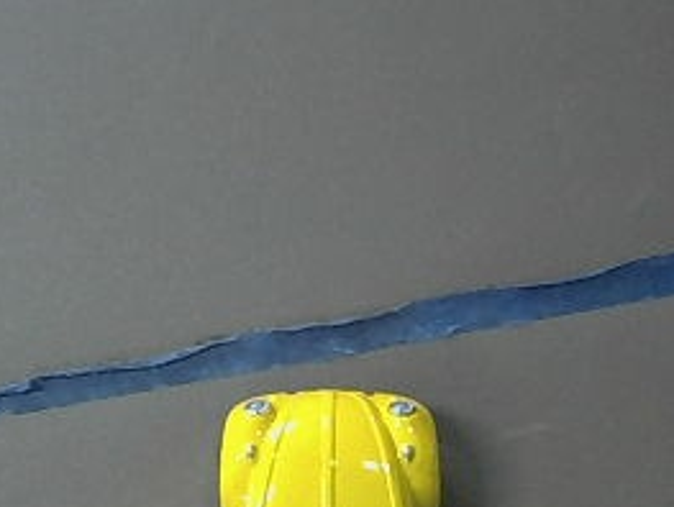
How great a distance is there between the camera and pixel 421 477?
0.252 m

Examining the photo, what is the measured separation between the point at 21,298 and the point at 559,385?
0.128 meters

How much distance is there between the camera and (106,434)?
0.275 meters

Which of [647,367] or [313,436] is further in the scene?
[647,367]

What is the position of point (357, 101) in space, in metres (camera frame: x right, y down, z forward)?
(0.005, -0.036, 0.288)

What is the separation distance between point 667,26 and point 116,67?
132 mm

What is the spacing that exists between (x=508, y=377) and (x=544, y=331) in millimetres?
14

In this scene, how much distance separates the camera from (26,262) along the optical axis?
0.283m

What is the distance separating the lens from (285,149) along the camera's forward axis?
0.938 feet

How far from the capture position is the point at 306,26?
11.46 inches

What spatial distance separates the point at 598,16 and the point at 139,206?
4.66 inches

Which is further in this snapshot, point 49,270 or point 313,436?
point 49,270

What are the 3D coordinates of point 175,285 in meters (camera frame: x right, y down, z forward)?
(-0.038, 0.008, 0.281)

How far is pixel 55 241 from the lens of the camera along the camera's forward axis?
0.929ft

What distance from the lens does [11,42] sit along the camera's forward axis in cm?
29.2

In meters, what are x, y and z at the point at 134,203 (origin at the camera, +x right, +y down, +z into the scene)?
(-0.048, -0.012, 0.285)

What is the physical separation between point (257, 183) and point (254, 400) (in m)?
0.054

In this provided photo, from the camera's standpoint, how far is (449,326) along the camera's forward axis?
0.278 meters

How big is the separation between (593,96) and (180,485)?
0.134m

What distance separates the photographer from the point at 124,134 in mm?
287
